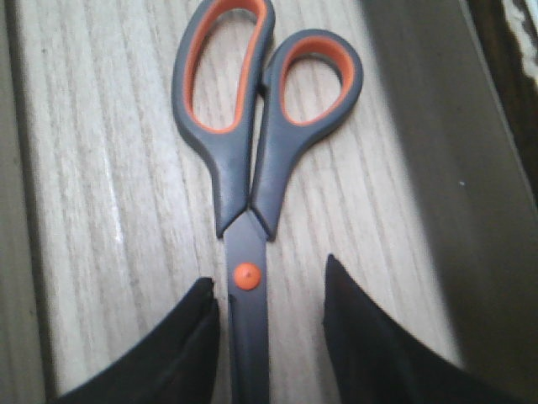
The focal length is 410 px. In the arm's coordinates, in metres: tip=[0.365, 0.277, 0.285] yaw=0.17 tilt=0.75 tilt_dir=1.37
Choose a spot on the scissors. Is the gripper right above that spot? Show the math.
Scissors: pixel (247, 212)
Going straight down, the gripper lands at: (240, 313)
Gap right in the image ≈ 0.000 m
Gap up in the image ≈ 0.037 m
Image right, in the arm's axes = (cos(yaw), sin(yaw)) = (cos(0.17), sin(0.17)) = (0.986, 0.169)
Image up, in the arm's axes = (-sin(yaw), cos(yaw)) = (-0.169, 0.986)
Move = gap right · image right + gap up · image up = 0.000 · (0.986, 0.169) + 0.037 · (-0.169, 0.986) = (-0.006, 0.036) m
Goal = tip + move = (0.365, 0.277) + (-0.006, 0.036) = (0.359, 0.313) m
Distance to move = √((-0.006)² + 0.036²) = 0.036 m
Lined up (within 0.02 m)? 0.036 ≥ 0.02, so no
